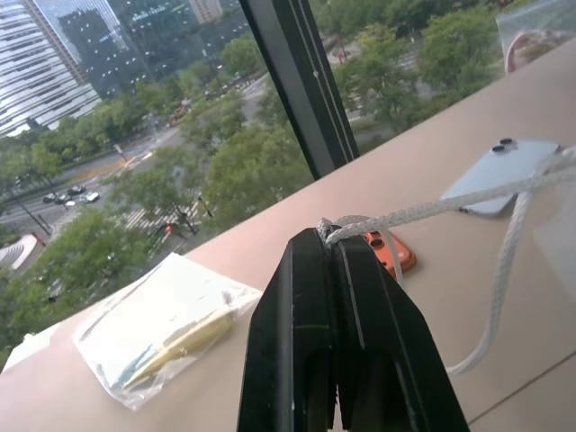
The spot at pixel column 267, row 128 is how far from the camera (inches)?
43.3 in from the camera.
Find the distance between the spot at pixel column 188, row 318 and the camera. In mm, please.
Estimated at 374 mm.
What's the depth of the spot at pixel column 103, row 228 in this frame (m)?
About 1.071 m from the camera.
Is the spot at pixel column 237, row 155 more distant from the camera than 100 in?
No.
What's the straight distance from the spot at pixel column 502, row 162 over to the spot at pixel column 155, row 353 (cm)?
Estimated: 41.5 cm.
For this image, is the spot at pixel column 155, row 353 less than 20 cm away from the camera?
No.
